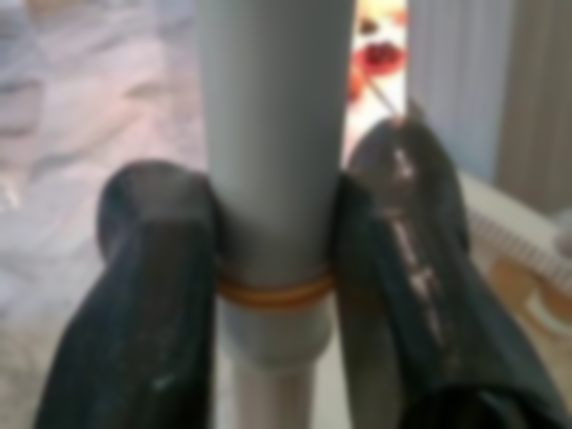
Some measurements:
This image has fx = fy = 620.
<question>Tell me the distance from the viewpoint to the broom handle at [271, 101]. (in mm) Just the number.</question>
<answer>79</answer>
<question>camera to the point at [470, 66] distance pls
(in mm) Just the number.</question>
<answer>1124</answer>
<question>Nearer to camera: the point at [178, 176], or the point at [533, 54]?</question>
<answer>point at [178, 176]</answer>
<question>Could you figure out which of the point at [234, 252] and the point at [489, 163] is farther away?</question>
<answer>point at [489, 163]</answer>
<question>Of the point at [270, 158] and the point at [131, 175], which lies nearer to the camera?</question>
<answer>point at [270, 158]</answer>
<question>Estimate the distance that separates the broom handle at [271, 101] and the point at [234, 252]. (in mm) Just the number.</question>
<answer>28</answer>
